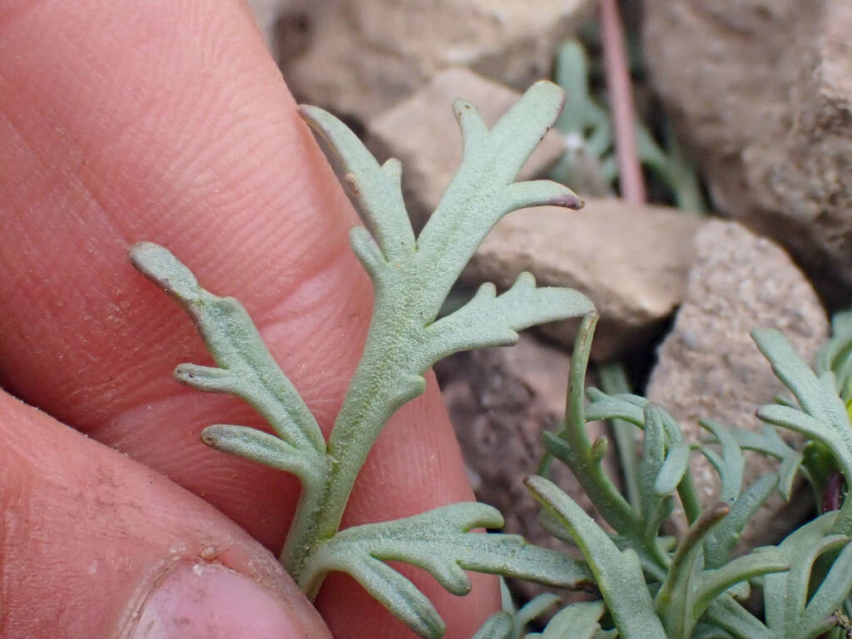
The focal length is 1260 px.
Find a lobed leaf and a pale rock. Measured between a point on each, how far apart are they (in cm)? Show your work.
Lobed leaf: at (232, 353), depth ≈ 6.7 cm
Pale rock: at (730, 354), depth ≈ 8.0 cm
Gap in the image plane ≈ 3.0 cm
Depth gap = 8.0 - 6.7 = 1.3 cm
Total distance = √(gap in the image plane² + depth gap²) = √(3.0² + 1.3²) = 3.3 cm
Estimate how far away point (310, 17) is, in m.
0.104
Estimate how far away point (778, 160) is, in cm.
8.4
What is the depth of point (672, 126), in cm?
9.7
